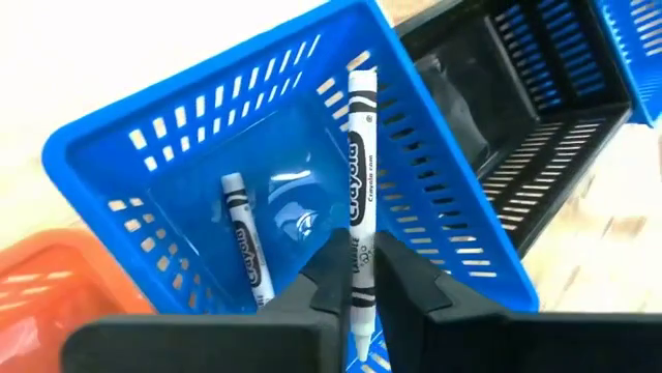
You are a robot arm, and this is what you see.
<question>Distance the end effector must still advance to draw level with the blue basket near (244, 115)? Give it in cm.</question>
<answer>4.4 centimetres.</answer>
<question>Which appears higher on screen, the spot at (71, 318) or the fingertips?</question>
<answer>The fingertips.</answer>
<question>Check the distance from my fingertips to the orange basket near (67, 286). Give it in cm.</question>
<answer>10.7 centimetres.</answer>
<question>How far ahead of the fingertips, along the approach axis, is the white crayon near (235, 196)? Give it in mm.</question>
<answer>34 millimetres.</answer>
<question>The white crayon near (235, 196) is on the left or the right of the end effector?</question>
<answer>Left.</answer>
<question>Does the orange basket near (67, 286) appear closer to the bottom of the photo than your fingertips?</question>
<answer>Yes.</answer>
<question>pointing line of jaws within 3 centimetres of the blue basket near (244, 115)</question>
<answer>No.</answer>
